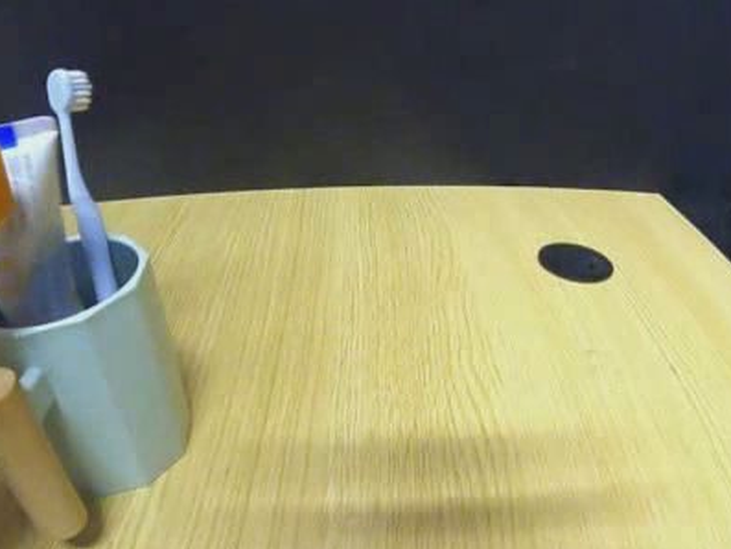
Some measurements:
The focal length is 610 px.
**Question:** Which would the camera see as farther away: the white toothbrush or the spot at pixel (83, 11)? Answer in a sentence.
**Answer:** Of the white toothbrush and the spot at pixel (83, 11), the more remote from the camera is the spot at pixel (83, 11).

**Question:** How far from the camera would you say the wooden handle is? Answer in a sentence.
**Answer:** The distance between the lens and the wooden handle is 15.6 cm.

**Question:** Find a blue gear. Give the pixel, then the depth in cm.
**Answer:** The camera can't see the blue gear from here.

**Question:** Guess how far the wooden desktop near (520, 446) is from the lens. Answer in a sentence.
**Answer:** From where the picture was taken, the wooden desktop near (520, 446) is about 24.9 cm away.

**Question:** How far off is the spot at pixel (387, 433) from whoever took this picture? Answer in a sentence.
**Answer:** The range from the camera to the spot at pixel (387, 433) is 25.7 cm.

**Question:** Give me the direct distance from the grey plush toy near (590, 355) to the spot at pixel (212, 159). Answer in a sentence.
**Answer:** This photo doesn't show any grey plush toy.

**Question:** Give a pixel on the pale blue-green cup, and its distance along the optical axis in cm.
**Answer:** (92, 367), 19.4 cm

